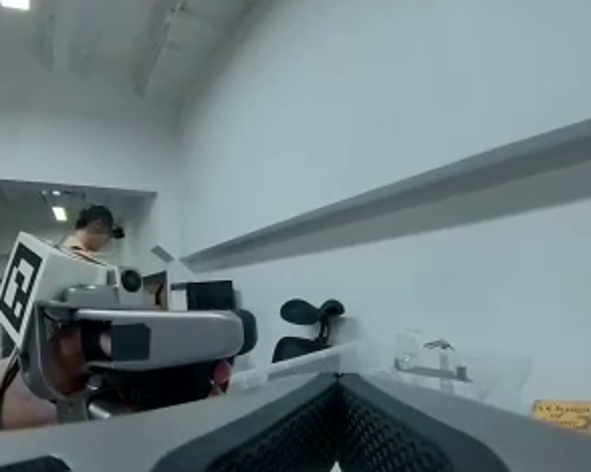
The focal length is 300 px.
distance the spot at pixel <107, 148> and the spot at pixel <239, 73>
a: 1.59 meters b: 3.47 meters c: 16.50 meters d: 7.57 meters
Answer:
a
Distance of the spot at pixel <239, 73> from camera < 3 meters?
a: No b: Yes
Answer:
b
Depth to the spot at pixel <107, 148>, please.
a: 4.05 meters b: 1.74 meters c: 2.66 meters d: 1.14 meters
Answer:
c
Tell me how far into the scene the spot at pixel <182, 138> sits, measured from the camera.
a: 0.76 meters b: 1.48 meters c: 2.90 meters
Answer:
c
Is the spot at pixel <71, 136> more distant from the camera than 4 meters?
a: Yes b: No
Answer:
b
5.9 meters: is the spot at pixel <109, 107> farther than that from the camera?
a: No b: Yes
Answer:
a
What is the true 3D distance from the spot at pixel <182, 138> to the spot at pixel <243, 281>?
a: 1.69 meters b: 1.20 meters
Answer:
a
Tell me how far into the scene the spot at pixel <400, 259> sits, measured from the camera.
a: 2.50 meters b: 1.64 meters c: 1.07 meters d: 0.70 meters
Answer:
c
